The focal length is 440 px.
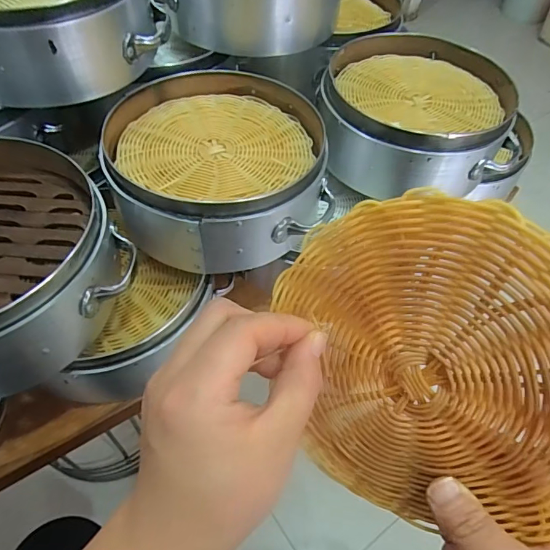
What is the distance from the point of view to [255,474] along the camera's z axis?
0.621ft

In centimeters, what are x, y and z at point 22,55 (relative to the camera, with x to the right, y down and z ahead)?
(-21.9, -19.0, 38.0)

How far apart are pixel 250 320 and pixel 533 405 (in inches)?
4.98

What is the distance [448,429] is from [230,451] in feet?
0.341

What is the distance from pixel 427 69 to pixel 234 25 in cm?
22.0

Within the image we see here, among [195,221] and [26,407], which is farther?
[26,407]

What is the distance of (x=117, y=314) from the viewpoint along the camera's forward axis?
381mm

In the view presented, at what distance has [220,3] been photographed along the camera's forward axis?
450 millimetres

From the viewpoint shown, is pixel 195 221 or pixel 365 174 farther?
pixel 365 174

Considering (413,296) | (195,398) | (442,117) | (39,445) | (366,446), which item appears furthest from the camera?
(442,117)

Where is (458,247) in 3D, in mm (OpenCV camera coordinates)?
(79, -12, 190)

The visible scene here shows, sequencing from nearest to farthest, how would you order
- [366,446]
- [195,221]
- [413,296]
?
[413,296] → [366,446] → [195,221]

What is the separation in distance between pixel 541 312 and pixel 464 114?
1.106 feet

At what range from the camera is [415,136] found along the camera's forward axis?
15.54 inches

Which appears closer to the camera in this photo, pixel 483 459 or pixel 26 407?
pixel 483 459

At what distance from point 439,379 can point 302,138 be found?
28.2cm

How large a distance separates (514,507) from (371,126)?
1.038 ft

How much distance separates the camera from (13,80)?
1.277 ft

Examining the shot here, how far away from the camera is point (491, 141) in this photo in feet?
1.337

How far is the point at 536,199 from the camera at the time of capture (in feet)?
6.079

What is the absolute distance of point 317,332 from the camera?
0.722 feet

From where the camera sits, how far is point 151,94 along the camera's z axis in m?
0.426

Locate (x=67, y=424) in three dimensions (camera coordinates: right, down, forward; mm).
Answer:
(-179, 130, 380)
